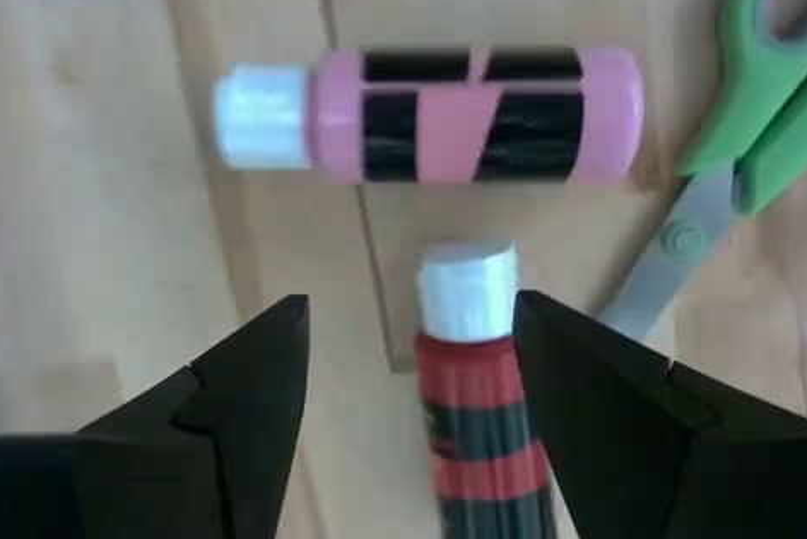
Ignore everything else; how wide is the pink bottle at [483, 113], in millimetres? 31 millimetres
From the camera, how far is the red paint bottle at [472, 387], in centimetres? 14.3 centimetres
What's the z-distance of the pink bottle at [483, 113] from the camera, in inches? 5.0 inches
